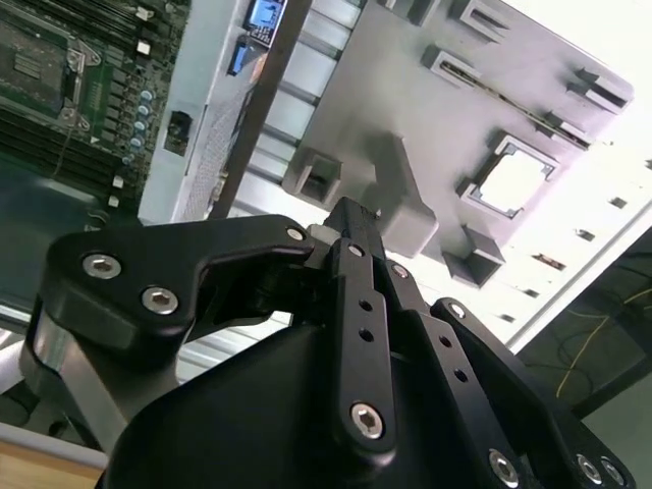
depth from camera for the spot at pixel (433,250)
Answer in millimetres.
397 millimetres
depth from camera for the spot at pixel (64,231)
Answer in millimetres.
320 millimetres
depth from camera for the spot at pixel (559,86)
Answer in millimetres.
312 millimetres
